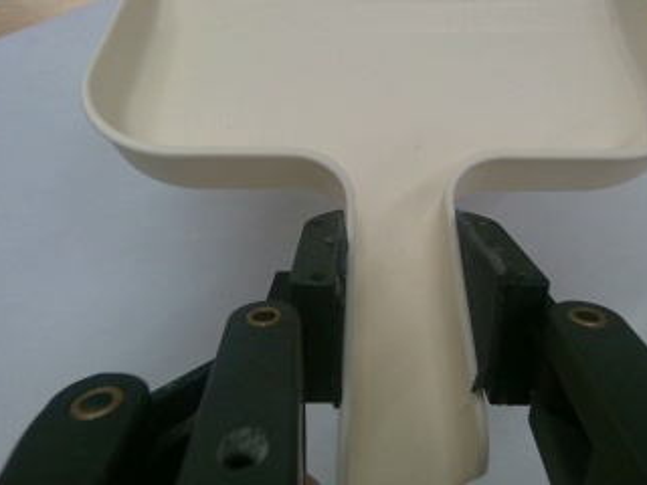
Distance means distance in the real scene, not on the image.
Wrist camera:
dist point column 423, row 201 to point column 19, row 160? 8.9 inches.
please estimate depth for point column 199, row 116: 5.2 inches.
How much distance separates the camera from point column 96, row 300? 7.4 inches.
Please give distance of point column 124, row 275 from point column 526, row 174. 6.5 inches.
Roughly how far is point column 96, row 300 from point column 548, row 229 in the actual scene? 7.8 inches.
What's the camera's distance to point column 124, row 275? 7.6 inches.
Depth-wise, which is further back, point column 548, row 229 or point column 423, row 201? Point column 548, row 229.
